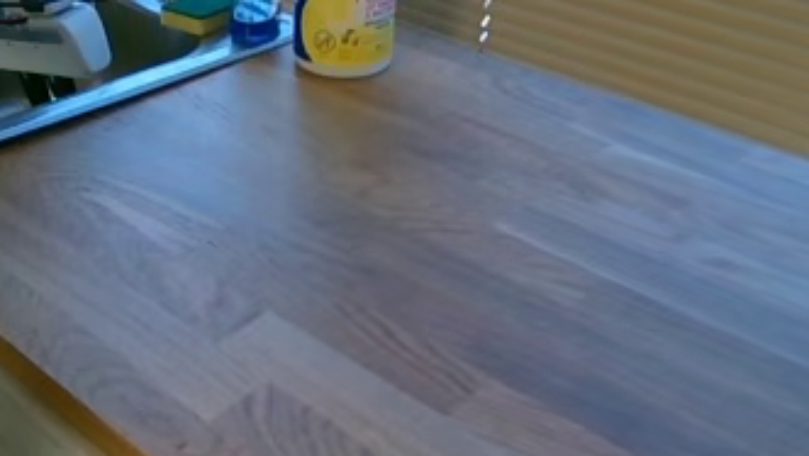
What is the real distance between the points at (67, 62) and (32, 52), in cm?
5.3
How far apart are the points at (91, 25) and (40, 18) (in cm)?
5.4
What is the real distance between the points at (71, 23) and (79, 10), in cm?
2.0
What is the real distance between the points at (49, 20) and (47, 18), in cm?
0.4
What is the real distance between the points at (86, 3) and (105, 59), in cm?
6.2
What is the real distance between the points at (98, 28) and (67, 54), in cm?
4.6
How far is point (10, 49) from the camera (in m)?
1.088
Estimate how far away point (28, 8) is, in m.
1.005
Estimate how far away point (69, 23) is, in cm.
100.1
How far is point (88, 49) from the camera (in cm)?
101.7
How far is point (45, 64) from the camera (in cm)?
106.6
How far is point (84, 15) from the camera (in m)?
1.014
